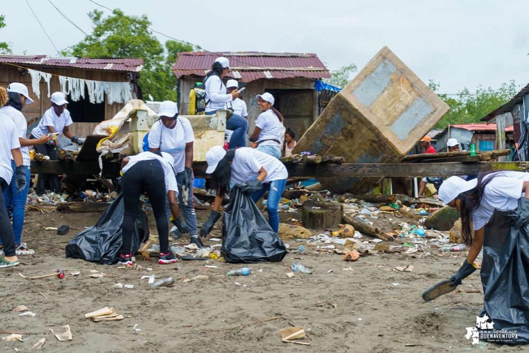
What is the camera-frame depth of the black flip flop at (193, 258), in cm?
514.8
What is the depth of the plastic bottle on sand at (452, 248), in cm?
598.0
